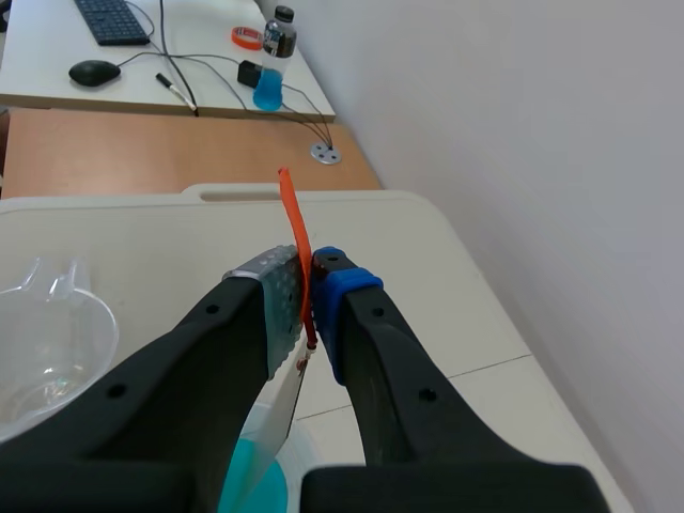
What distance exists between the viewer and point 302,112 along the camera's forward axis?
1.014 metres

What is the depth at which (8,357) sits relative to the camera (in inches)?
11.31

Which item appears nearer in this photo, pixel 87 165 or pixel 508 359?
pixel 508 359

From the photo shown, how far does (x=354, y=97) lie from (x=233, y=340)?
1013 mm

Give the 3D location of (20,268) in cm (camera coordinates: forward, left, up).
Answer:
(35.6, 28.3, -1.3)

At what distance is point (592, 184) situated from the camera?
533 mm

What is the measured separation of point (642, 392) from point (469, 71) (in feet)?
1.752

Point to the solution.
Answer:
(257, 486)

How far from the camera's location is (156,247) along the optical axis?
0.411 metres

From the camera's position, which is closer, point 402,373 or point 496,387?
point 402,373

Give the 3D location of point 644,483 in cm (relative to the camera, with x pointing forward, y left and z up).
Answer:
(51.2, -36.9, -28.5)

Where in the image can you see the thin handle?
[296, 216]

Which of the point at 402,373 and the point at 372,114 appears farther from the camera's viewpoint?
the point at 372,114

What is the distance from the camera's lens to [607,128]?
510 millimetres

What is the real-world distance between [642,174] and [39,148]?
91.4cm

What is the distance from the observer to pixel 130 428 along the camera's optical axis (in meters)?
0.058

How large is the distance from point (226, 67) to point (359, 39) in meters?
0.339

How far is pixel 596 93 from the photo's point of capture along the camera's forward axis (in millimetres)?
516

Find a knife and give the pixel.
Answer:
(271,428)

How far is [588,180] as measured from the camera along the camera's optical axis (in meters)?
0.538
